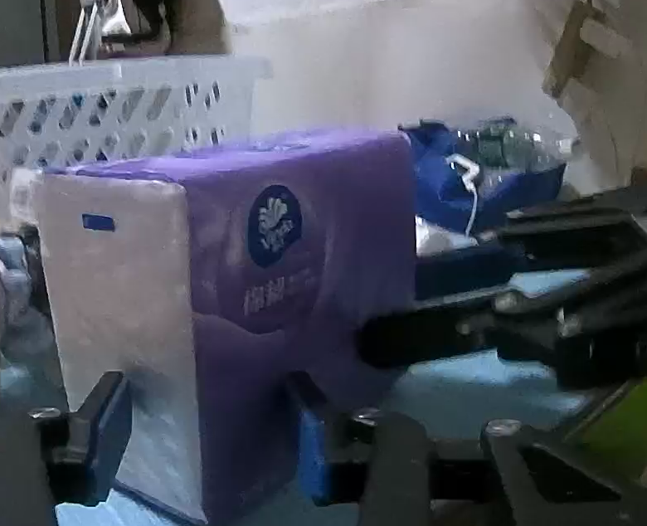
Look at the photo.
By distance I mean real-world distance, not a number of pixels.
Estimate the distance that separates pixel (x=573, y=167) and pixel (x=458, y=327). 27.1 in.
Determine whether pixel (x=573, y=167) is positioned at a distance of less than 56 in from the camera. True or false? True.
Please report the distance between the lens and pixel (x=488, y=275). 9.3 in.
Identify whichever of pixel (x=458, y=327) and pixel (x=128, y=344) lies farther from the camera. Pixel (x=458, y=327).
